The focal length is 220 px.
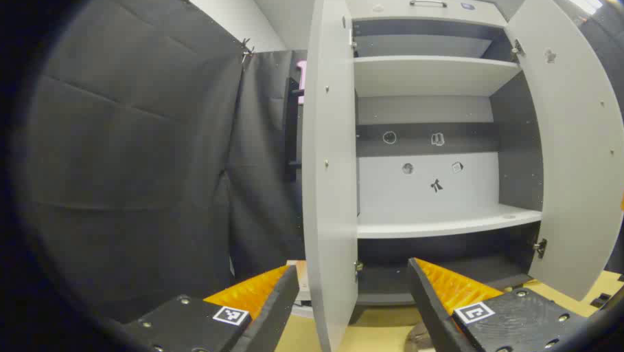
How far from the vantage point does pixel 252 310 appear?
106mm

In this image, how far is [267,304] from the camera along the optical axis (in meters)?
0.111

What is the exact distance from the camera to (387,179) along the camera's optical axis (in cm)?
68.6

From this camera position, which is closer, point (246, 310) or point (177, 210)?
point (246, 310)

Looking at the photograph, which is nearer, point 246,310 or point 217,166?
point 246,310

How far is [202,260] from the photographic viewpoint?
0.846 metres

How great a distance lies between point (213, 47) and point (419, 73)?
119.9 centimetres

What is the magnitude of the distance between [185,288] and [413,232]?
0.946 metres

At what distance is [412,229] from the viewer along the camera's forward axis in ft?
1.471

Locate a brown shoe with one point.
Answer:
[417, 351]

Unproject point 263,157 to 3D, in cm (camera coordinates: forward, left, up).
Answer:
(105.8, 24.1, 9.7)

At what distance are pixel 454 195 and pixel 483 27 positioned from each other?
0.600 meters

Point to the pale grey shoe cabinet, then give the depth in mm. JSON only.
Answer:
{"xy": [428, 75], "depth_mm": 475}

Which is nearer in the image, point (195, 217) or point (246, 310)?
point (246, 310)

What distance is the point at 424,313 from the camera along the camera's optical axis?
98mm

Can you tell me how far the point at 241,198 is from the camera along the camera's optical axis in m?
1.040

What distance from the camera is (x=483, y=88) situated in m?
0.476

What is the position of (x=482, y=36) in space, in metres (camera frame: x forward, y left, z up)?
(0.358, -0.476, 0.447)

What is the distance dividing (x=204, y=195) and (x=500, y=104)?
1218 millimetres
